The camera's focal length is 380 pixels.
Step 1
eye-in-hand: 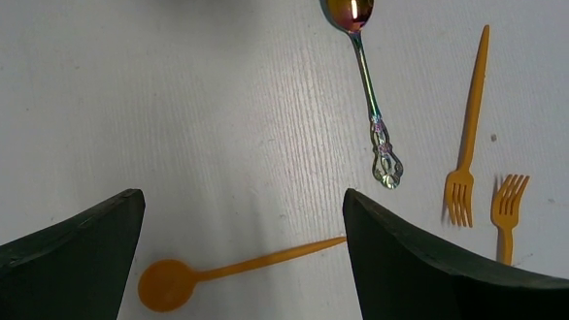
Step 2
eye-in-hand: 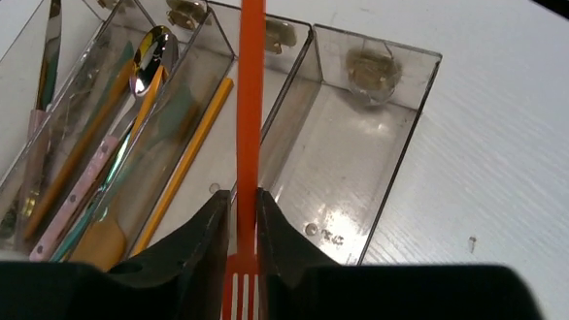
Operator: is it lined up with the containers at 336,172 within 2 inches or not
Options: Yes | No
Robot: No
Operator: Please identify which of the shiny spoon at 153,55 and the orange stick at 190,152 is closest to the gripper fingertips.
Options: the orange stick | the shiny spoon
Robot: the orange stick
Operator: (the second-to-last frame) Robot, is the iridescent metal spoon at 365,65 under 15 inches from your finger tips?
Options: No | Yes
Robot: Yes
